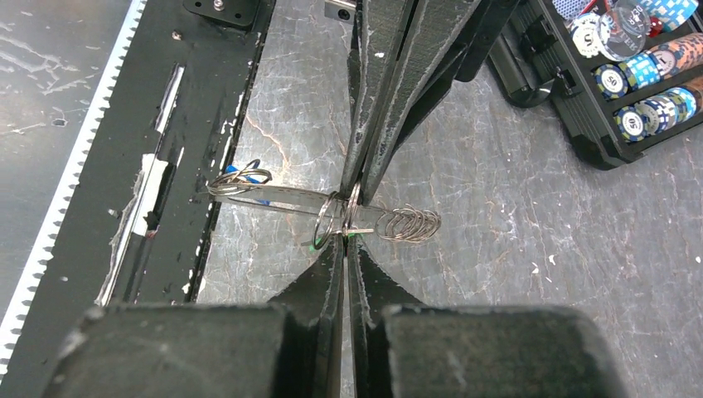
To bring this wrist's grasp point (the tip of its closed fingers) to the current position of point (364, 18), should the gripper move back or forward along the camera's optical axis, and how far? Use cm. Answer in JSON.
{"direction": "back", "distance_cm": 3.0}

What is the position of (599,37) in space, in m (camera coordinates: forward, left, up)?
(0.393, -0.277, 0.180)

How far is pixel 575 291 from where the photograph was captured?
0.385 meters

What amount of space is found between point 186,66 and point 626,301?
530 millimetres

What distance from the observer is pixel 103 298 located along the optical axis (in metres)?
0.293

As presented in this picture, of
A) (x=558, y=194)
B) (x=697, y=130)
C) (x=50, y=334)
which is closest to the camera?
(x=50, y=334)

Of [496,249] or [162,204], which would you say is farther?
[496,249]

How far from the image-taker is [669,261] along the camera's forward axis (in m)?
0.419

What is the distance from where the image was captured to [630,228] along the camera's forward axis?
1.371 ft

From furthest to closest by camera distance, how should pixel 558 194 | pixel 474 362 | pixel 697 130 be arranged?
pixel 697 130 > pixel 558 194 > pixel 474 362

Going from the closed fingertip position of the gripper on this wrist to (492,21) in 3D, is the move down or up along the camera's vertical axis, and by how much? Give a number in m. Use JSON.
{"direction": "up", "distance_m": 0.089}

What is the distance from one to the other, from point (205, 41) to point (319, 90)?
0.408 feet

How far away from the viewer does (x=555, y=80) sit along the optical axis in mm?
392

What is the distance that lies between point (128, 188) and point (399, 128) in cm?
28.4

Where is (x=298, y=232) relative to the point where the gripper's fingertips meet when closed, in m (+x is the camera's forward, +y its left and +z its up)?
(0.190, 0.047, -0.014)

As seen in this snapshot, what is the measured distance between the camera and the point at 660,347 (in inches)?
15.38

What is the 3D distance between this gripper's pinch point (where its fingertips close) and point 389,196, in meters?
0.221

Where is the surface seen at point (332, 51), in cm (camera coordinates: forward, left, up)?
(38.9, 1.8, 16.1)

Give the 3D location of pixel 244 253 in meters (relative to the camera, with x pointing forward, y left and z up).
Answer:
(0.326, 0.096, -0.048)

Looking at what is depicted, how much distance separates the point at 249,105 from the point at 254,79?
0.099ft

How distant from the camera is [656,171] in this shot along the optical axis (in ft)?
1.458

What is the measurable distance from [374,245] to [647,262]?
1.080ft

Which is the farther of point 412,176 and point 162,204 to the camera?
point 412,176

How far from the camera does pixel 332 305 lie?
0.078 m

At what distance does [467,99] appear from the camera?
41.0cm

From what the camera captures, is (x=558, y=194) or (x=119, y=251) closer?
(x=119, y=251)

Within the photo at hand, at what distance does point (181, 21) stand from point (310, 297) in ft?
1.238
